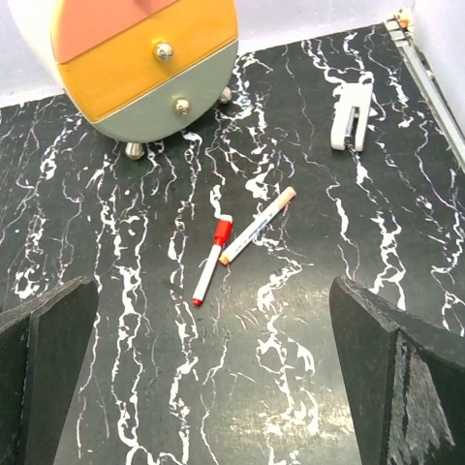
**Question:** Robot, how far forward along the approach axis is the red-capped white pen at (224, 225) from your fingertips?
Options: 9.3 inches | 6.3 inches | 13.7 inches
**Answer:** 9.3 inches

